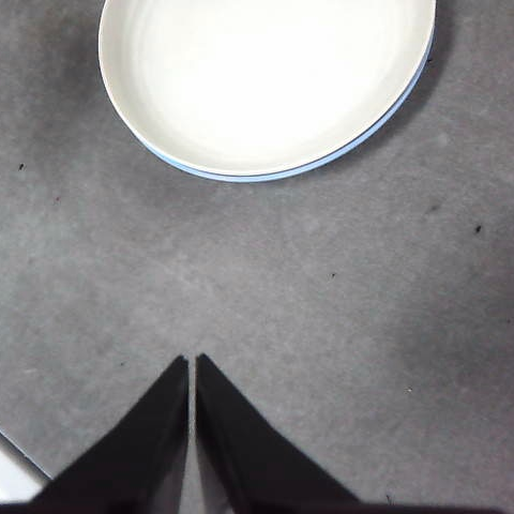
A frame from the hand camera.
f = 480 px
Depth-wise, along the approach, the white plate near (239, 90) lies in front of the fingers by 22.5 cm.
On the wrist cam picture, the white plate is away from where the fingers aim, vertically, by 5.9 cm up.
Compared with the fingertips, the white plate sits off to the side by 3.2 cm to the right.
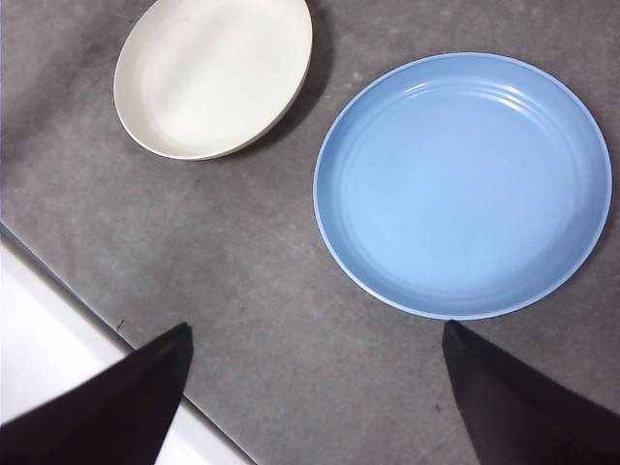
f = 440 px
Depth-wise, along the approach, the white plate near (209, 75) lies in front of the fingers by 34.6 cm.
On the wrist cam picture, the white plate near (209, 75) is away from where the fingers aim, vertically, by 6.0 cm up.
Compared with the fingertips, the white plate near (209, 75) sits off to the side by 10.5 cm to the left.
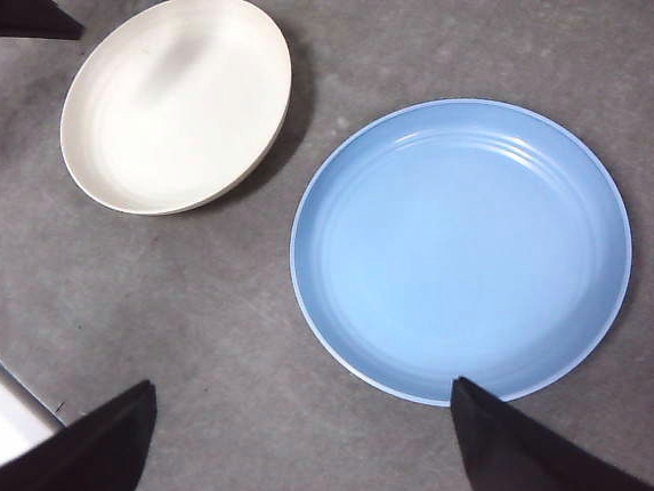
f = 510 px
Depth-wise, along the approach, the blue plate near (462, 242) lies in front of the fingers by 21.4 cm.
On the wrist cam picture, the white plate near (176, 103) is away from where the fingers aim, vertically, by 4.8 cm up.
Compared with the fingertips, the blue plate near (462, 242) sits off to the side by 10.3 cm to the right.
